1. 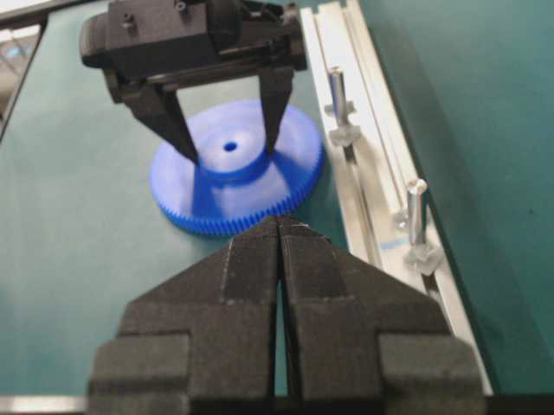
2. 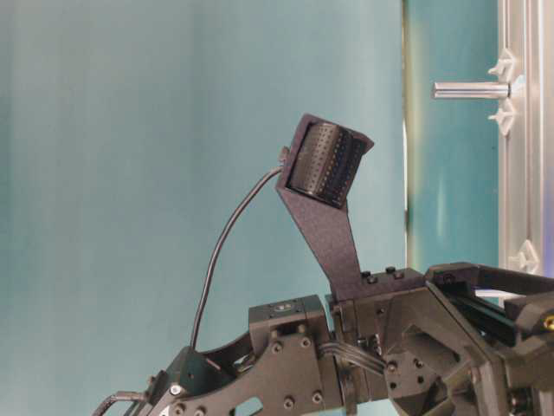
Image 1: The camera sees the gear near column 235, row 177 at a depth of 44.0 cm.
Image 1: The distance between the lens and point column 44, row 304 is 42.4 cm.
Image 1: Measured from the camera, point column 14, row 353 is 39.9 cm away.
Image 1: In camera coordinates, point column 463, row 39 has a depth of 52.5 cm.
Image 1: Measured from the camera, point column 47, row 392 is 37.3 cm away.
